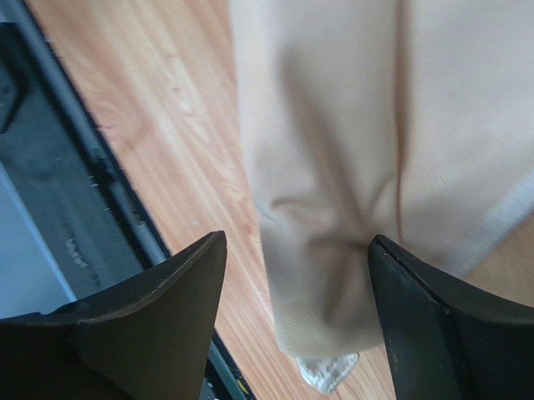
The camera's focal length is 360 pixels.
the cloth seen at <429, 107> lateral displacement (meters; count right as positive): 0.049
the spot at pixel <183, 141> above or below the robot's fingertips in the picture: above
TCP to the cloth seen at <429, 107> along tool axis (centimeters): 3.0
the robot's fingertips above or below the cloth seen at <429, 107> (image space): below
